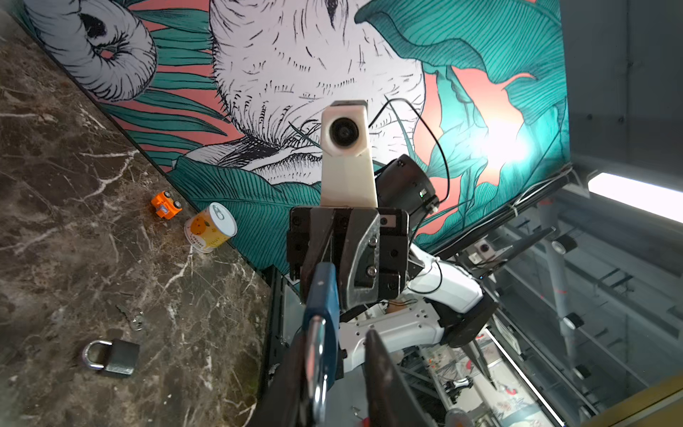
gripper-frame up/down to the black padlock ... 16.5 cm down
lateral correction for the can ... 22.7 cm to the left
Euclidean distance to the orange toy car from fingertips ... 44.4 cm
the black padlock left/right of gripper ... Left
